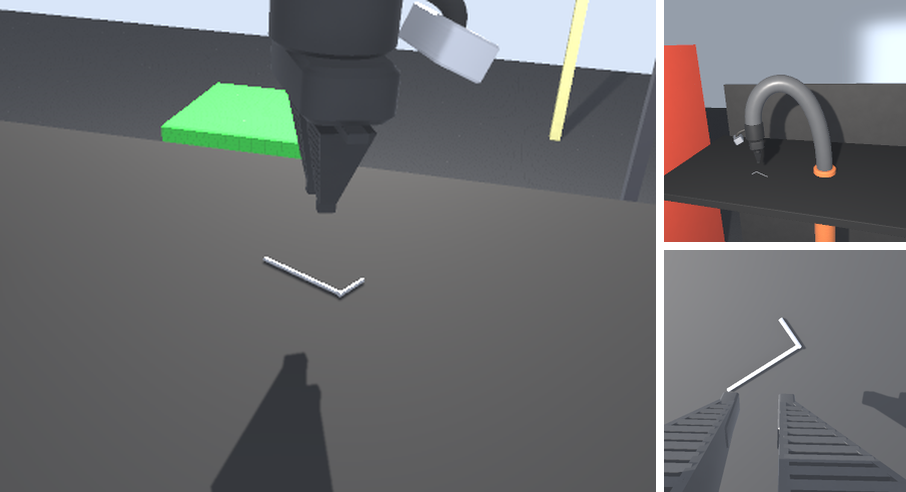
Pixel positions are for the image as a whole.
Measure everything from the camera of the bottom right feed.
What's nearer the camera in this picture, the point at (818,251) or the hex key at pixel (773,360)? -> The point at (818,251).
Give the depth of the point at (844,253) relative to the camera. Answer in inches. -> 5.1 in.
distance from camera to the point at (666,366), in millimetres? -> 165 mm.
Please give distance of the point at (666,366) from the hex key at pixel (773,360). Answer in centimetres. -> 8.4 cm.
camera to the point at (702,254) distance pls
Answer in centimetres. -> 13.0 cm.
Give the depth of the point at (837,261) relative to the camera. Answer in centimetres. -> 13.1 cm.
